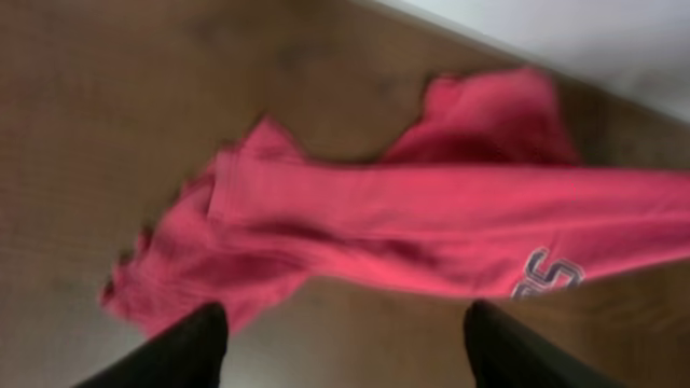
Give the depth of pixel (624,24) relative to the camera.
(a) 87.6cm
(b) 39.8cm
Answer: (b)
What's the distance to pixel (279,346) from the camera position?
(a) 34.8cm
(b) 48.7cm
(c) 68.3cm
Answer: (a)
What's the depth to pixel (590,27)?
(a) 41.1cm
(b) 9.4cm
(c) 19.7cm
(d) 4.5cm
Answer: (a)
